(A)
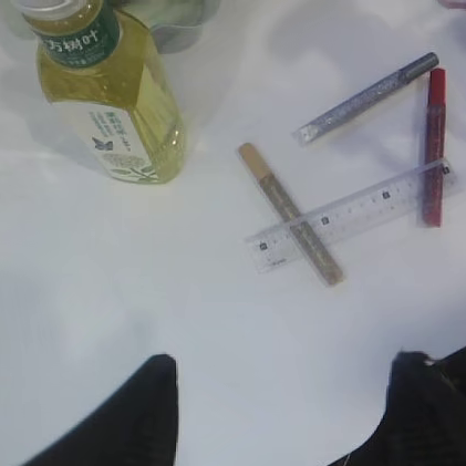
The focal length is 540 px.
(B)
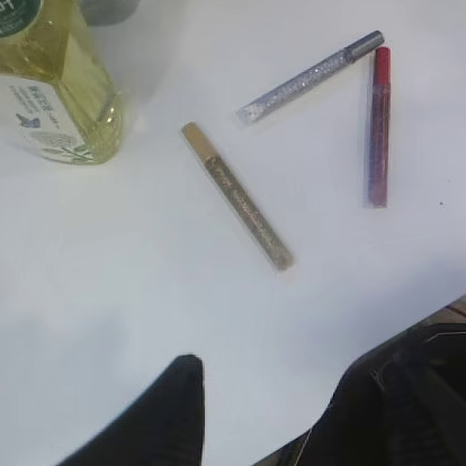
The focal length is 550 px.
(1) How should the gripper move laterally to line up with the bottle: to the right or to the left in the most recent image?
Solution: Left
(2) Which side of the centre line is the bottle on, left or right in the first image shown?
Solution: Left
